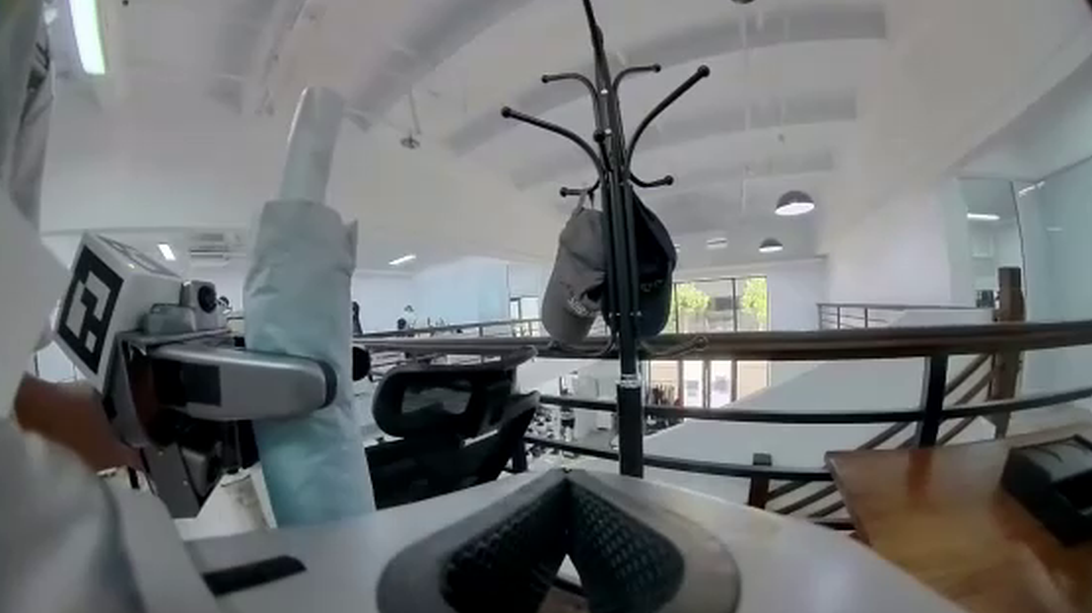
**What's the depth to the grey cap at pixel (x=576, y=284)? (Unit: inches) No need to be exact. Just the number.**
21

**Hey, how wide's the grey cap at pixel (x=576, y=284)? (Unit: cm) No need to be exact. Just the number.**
10

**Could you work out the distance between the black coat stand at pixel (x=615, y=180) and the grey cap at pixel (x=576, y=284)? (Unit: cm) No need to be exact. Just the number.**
21

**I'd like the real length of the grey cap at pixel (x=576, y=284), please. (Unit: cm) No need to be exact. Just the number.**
27

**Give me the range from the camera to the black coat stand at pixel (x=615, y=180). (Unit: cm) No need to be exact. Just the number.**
51

